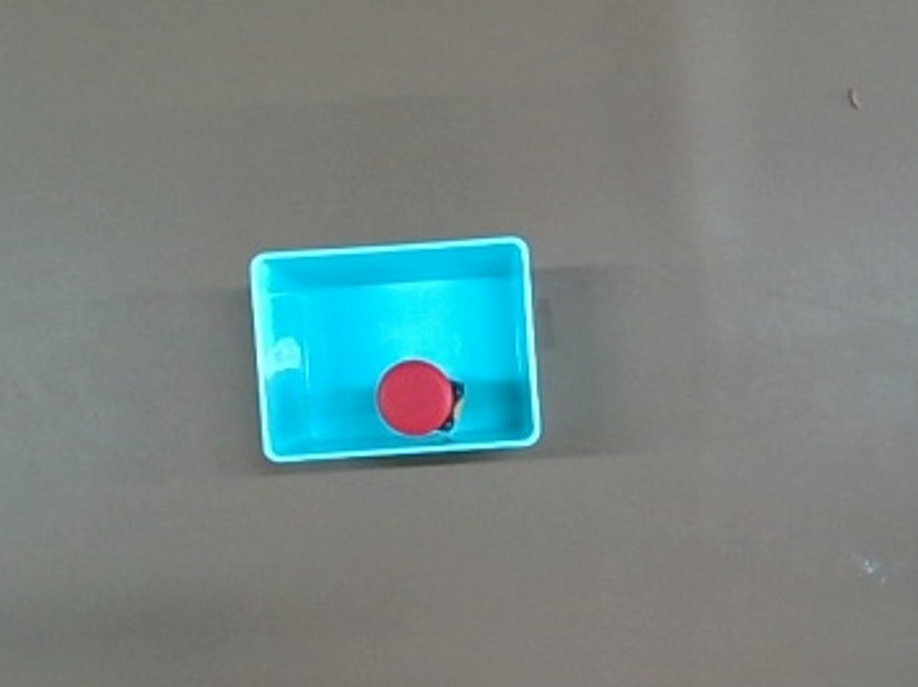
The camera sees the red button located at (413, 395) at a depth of 51 centimeters.
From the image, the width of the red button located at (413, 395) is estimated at 4 centimeters.
